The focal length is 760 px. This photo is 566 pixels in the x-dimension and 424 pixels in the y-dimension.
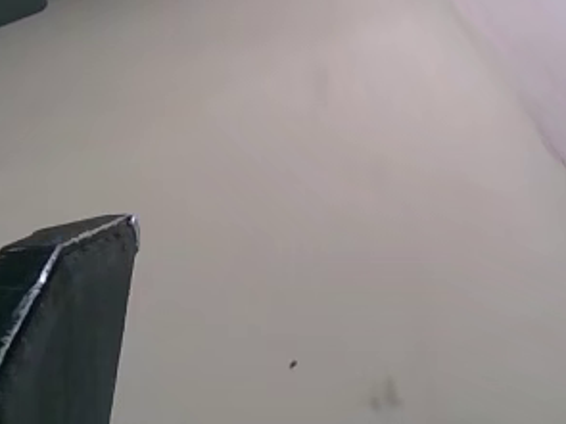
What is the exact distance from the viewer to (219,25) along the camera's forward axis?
0.35 m

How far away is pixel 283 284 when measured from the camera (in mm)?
264

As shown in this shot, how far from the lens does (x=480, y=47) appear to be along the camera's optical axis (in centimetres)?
34.6

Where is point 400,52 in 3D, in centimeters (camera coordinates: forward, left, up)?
(34.2, -5.4, 7.2)

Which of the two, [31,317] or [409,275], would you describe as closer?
[31,317]

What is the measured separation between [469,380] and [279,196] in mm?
97

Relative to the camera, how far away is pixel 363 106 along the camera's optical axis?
32.0 cm

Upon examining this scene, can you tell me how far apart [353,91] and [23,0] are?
14.9 cm

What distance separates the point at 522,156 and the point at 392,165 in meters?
0.06

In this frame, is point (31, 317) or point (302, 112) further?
point (302, 112)

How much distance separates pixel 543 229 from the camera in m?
0.28

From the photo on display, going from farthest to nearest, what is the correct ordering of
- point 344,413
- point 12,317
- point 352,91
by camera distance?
point 352,91, point 344,413, point 12,317

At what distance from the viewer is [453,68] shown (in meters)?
0.34

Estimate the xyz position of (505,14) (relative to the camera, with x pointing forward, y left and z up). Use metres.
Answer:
(0.362, -0.108, 0.096)

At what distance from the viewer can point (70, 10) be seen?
34.6 centimetres

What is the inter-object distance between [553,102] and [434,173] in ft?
0.24

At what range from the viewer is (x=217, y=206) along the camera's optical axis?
285mm

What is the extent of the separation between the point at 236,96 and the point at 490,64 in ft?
0.38

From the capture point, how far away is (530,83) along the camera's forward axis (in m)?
0.33

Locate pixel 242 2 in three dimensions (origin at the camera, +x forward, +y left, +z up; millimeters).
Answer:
(357, 18, 98)

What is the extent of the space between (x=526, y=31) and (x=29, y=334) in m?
0.33

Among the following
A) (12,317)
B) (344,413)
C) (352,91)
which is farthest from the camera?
(352,91)
